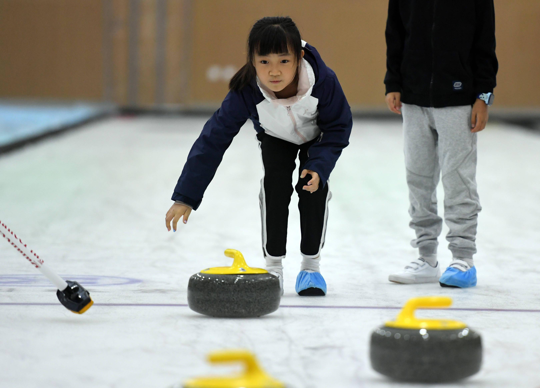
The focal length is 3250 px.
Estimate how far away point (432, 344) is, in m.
9.328
